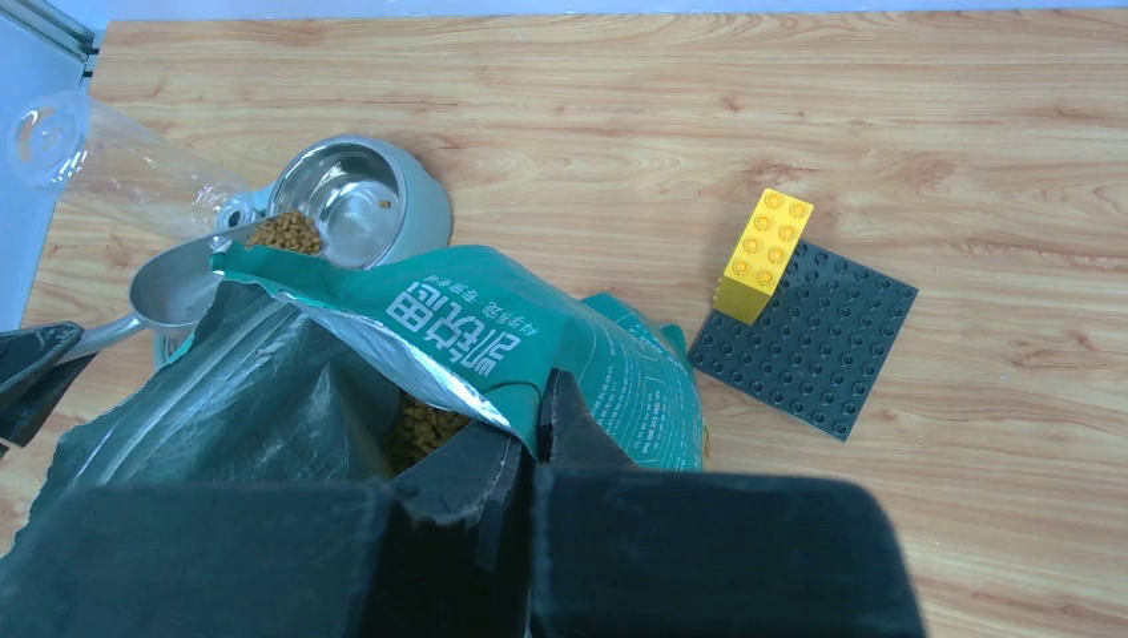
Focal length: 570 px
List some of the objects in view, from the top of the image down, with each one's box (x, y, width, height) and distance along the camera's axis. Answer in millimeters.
1. clear plastic bottle: [7, 92, 248, 149]; 342 mm
2. yellow toy block: [714, 189, 99, 134]; 353 mm
3. black building block baseplate: [689, 242, 229, 199]; 430 mm

